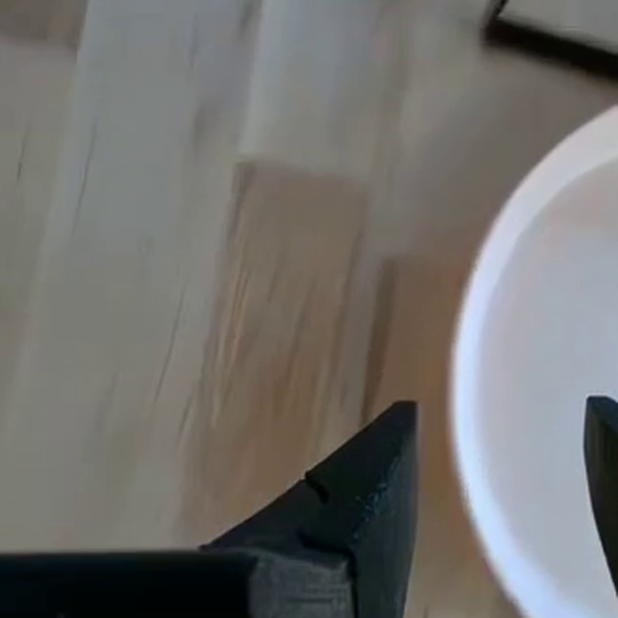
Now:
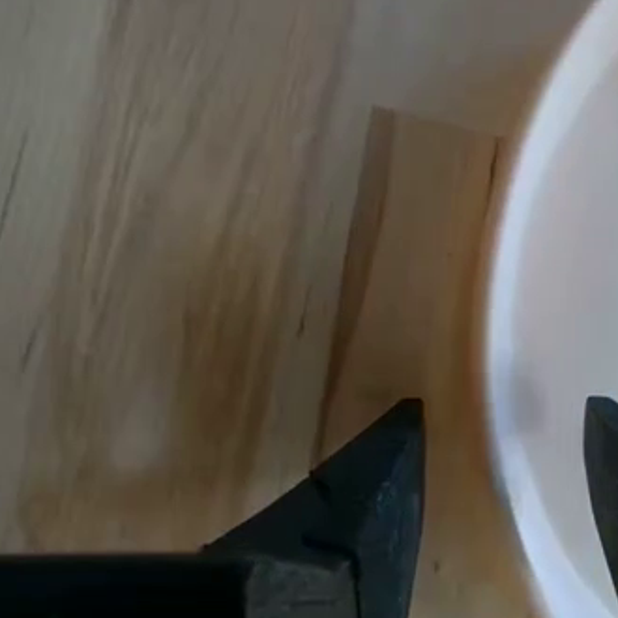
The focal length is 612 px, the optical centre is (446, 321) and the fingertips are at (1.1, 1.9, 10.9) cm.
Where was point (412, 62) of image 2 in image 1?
[406, 229]
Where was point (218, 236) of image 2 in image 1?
[292, 345]
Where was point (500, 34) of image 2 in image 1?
[460, 206]
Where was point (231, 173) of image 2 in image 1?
[299, 305]
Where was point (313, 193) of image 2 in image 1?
[348, 317]
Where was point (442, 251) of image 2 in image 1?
[429, 347]
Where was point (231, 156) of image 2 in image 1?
[299, 294]
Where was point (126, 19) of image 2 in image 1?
[240, 209]
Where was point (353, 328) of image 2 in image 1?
[374, 400]
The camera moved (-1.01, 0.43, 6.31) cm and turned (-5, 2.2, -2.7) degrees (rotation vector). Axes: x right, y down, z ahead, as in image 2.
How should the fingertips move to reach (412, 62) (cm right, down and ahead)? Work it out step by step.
Same point in image 1: (406, 229)
Lens distortion: small
Corrected for the turn = (406, 229) rotated by (5, -2.2, 2.7) degrees = (387, 171)
Parallax in y = 171 − 62 = 109 px
Pixels from centre = 171 − 321 = -150 px
Depth = (focal length × move down − pixels from centre × move ahead) / parallax = (612 × 0.43 − (-150) × 6.31) / 109 = (263.16 − (-946.5)) / 109 = 1209.66 / 109 = 11.1 cm
Right of the camera = (x − centre x) × depth / focal length = (412 − 446) × 11.1 / 612 = -0.6 cm
Down from the camera = (y − centre y) × depth / focal length = (62 − 321) × 11.1 / 612 = -4.7 cm
Offset = (right, down, depth) − fingertips = (-0.6, -4.7, 11.1) − (1.1, 1.9, 10.9) = (-1.7, -6.6, 0.2) cm
If I closed now, would that point be between the fingertips? no
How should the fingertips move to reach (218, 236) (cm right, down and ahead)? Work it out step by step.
Same point in image 1: (292, 345)
Lens distortion: small
Corrected for the turn = (292, 345) rotated by (5, -2.2, 2.7) degrees = (267, 284)
Parallax in x = 267 − 218 = 49 px
Pixels from centre = 267 − 446 = -179 px
Depth = (focal length × move right − pixels from centre × move ahead) / parallax = (612 × (-1.01) − (-179) × 6.31) / 49 = (-618.12 − (-1129.49)) / 49 = 511.37 / 49 = 10.4 cm
Right of the camera = (x − centre x) × depth / focal length = (218 − 446) × 10.4 / 612 = -3.9 cm
Down from the camera = (y − centre y) × depth / focal length = (236 − 321) × 10.4 / 612 = -1.4 cm
Offset = (right, down, depth) − fingertips = (-3.9, -1.4, 10.4) − (1.1, 1.9, 10.9) = (-5.0, -3.3, -0.5) cm
If I closed now, would that point be between the fingertips? no
